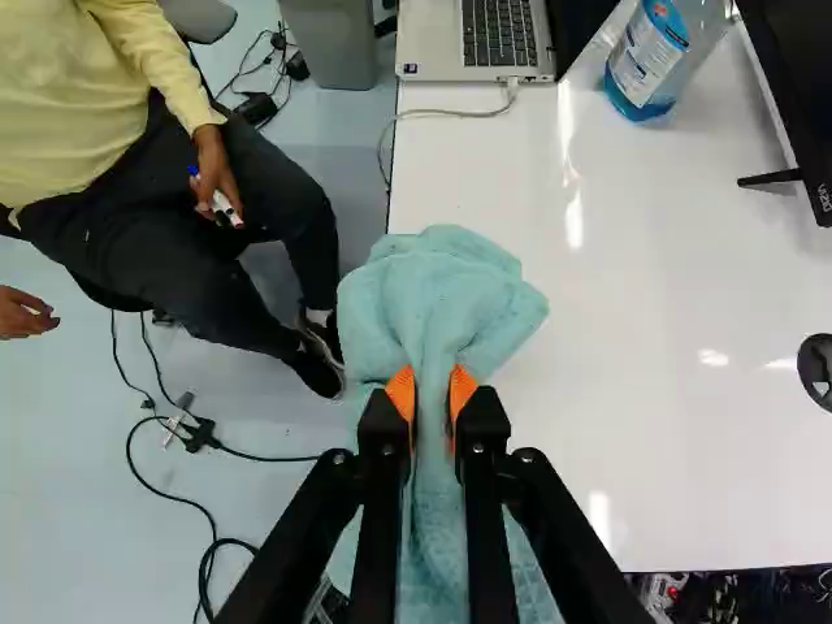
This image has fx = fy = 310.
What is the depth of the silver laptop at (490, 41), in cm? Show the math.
Actual size ~ 22.1 cm
Opposite edges: (397, 41), (551, 41)
Size in pixels = 551 - 397 = 154 px
Depth = focal length * actual size / size in pixels = 310 * 22.1 / 154 = 44.5 cm
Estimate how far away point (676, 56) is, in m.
0.329
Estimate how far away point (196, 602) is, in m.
0.928
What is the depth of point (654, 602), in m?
0.273
